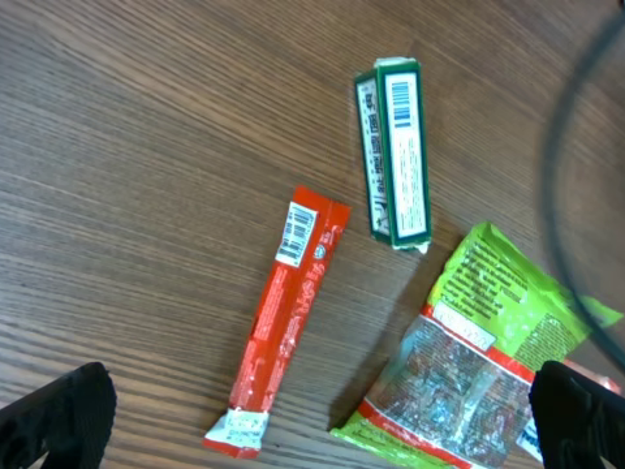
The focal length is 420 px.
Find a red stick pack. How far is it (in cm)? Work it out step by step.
Pixel: (317, 216)
Edges: (255, 316), (300, 333)
Apparent size = sqrt((300 - 255)^2 + (333 - 316)^2) = 48 px
Actual size: about 2.8 cm
Depth = focal length * actual size / apparent size = 420 * 2.8 / 48 = 24.5 cm
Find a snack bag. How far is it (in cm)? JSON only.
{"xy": [442, 417], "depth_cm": 27.1}
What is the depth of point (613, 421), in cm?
7.0
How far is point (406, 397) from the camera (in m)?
0.260
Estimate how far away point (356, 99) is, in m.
0.240
